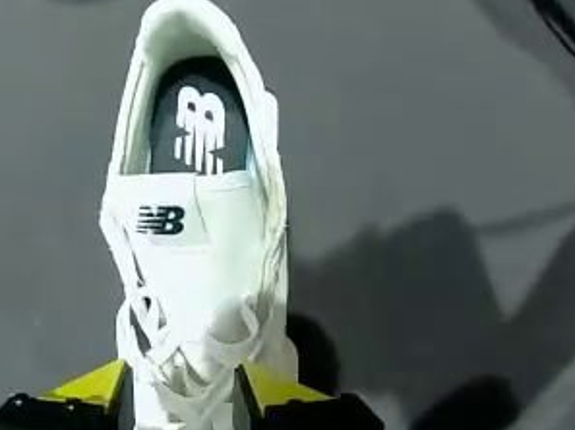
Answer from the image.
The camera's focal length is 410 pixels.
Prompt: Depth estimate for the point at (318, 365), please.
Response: The depth is 261 millimeters.

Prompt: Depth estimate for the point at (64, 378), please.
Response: The depth is 240 millimeters.

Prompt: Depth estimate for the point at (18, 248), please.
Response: The depth is 252 millimeters.

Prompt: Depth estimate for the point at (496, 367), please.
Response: The depth is 273 millimeters.

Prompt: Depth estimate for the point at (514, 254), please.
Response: The depth is 289 millimeters.

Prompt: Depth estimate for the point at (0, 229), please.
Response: The depth is 253 millimeters.

